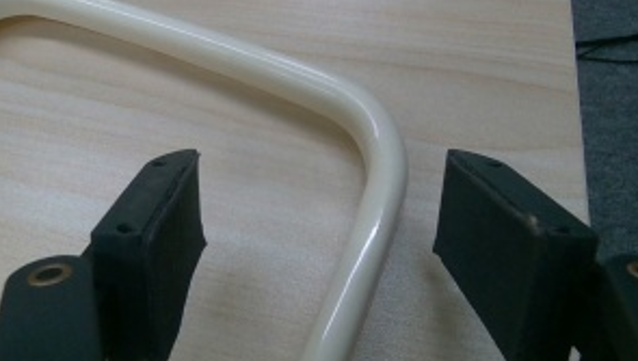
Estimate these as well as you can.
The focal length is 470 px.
From this vantage point, how far off is the point at x=314, y=199?
Options: 56 mm | 128 mm | 84 mm
Answer: 128 mm
From this vantage point, how far off is the point at x=213, y=148?
Options: 135 mm | 244 mm
Answer: 135 mm
From this vantage point, how far off is the point at x=52, y=171?
Options: 246 mm | 459 mm | 132 mm | 71 mm
Answer: 132 mm
From this vantage point, how far off is the point at x=59, y=74?
Options: 146 mm | 279 mm
Answer: 146 mm
From this vantage point, how far off is the point at x=143, y=299?
Options: 68 mm | 45 mm
Answer: 68 mm
